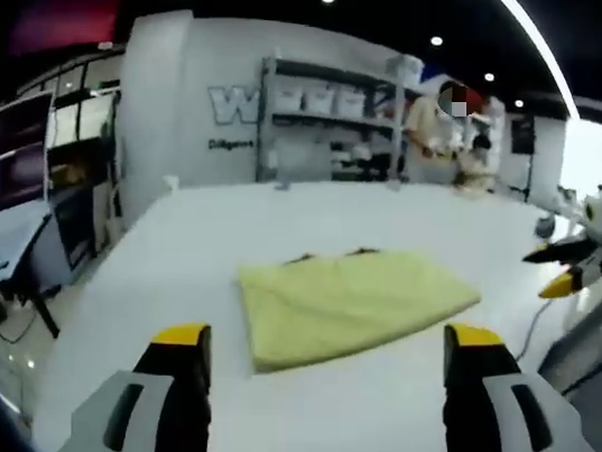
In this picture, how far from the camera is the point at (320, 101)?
roughly 87.4 inches
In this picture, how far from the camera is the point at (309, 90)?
roughly 84.7 inches
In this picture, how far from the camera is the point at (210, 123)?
roughly 95.5 inches
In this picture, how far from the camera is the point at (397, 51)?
roughly 106.5 inches
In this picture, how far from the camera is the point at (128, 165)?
roughly 78.6 inches
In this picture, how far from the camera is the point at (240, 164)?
roughly 106.1 inches
